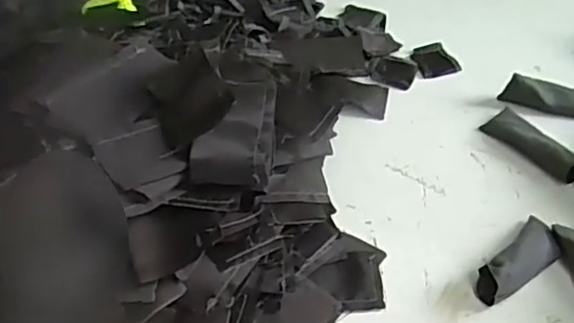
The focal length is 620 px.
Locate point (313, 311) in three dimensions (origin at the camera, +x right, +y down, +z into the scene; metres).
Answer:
(0.021, 0.115, 0.470)

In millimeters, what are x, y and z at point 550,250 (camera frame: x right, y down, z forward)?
(225, 76, 508)

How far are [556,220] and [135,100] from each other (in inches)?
14.63

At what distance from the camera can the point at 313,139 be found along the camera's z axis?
511 mm

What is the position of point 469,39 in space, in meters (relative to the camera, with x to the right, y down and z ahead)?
(0.224, -0.148, 0.748)

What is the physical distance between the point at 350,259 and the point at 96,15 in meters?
0.363

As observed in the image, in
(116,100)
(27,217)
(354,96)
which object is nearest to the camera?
(27,217)

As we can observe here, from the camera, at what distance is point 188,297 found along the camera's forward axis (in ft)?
1.403

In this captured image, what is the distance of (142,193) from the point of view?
412mm

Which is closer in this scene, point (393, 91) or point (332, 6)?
point (393, 91)

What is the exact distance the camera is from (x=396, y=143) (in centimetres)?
62.4

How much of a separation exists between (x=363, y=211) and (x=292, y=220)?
0.094 meters

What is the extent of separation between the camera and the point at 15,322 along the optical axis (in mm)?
390

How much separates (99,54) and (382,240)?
10.86 inches

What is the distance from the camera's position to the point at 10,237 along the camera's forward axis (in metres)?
0.397

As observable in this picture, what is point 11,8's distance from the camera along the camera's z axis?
0.661 m

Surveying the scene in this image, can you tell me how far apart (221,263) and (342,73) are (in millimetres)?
322

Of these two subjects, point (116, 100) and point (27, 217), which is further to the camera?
point (116, 100)

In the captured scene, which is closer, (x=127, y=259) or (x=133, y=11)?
(x=127, y=259)

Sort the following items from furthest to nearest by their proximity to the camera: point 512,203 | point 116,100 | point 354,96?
point 354,96 > point 512,203 > point 116,100

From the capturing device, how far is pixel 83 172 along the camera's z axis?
16.50 inches

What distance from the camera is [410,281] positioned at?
499 mm

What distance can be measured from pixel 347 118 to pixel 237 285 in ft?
0.855
